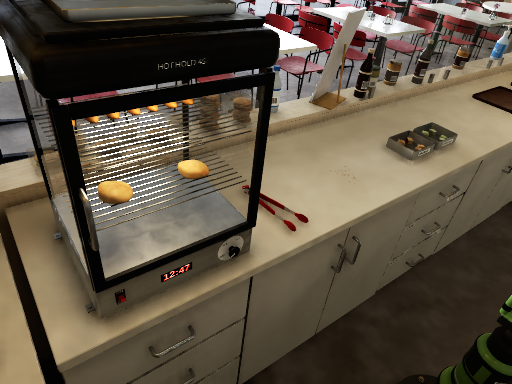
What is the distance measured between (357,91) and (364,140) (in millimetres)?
394

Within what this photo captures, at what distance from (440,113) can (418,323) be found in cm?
118.6

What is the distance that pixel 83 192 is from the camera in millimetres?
678

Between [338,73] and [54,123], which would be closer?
[54,123]

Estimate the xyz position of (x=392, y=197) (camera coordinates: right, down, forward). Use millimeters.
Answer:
(527, 21, 1466)

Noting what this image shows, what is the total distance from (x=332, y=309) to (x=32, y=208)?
1303 mm

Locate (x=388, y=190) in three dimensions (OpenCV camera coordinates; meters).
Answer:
(0.524, -0.006, 1.502)

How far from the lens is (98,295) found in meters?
0.874

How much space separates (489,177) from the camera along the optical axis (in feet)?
7.109

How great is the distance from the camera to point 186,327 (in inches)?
43.31

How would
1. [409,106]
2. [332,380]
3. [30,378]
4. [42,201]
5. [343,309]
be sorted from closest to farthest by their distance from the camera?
[30,378]
[42,201]
[332,380]
[343,309]
[409,106]

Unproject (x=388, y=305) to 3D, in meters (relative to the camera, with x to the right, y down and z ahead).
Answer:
(0.741, 0.635, 2.124)

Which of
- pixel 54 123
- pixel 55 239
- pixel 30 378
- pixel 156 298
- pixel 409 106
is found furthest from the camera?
pixel 409 106

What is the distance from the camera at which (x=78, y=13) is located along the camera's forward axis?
1.975 ft

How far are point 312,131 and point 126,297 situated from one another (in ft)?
4.016

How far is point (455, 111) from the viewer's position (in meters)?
2.239

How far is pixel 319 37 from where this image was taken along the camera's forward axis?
3.912m

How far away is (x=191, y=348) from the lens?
1.188 metres

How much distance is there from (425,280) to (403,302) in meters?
0.261

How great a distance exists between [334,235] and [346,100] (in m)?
0.975

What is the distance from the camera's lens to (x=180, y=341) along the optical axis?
1.061 m

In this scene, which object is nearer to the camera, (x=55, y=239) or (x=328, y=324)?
(x=55, y=239)

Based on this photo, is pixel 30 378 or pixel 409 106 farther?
pixel 409 106
